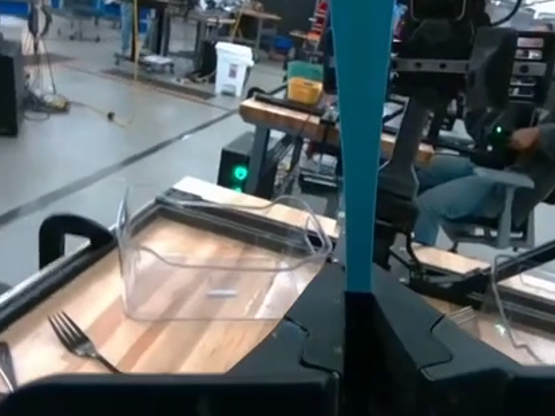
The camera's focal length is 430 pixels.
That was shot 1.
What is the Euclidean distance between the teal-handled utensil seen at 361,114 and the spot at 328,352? About 4 centimetres.
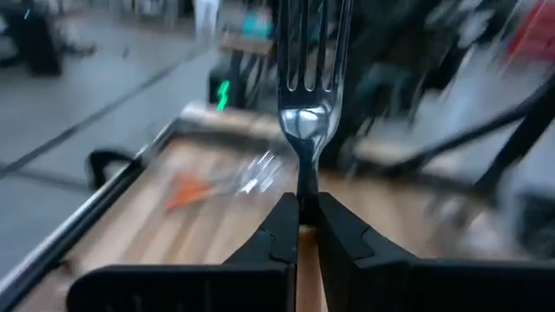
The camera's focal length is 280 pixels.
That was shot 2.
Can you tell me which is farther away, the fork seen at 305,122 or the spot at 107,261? The spot at 107,261.
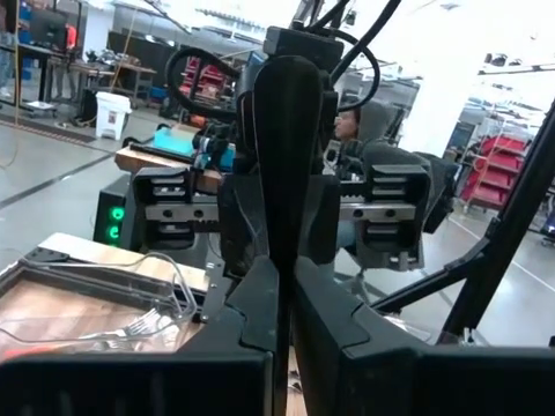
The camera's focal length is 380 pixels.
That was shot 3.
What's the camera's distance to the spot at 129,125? About 493 centimetres.
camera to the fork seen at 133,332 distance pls About 53 centimetres.
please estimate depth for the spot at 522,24 About 466 centimetres.
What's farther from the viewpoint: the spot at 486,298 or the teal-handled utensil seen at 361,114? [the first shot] The spot at 486,298.
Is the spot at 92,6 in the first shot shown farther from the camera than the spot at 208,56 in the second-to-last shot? Yes.
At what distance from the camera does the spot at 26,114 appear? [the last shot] About 496 centimetres.
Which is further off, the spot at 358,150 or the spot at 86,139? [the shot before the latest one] The spot at 86,139.
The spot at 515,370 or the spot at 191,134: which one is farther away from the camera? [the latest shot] The spot at 191,134.
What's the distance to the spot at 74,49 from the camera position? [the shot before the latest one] About 337 centimetres.
